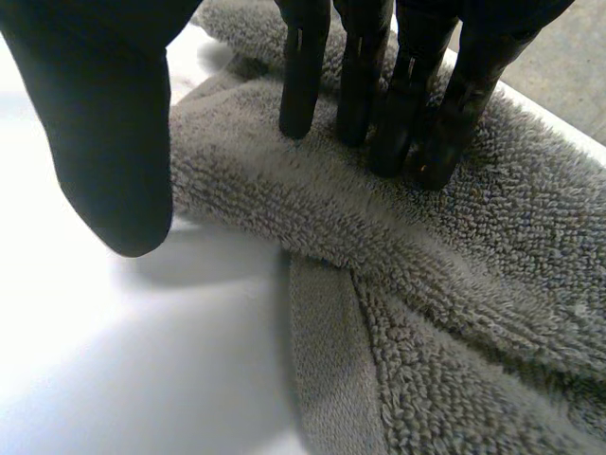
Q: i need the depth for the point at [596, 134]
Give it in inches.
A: It's 23.5in away.
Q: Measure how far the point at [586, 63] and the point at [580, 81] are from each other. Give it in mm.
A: Somewhere around 28mm.
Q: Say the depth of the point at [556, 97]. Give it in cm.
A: Approximately 63.4cm.
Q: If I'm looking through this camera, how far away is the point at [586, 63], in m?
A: The camera is 0.595m from the point at [586, 63].
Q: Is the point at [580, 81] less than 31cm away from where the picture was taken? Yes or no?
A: no
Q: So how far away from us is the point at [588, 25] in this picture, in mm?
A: 588mm or so.
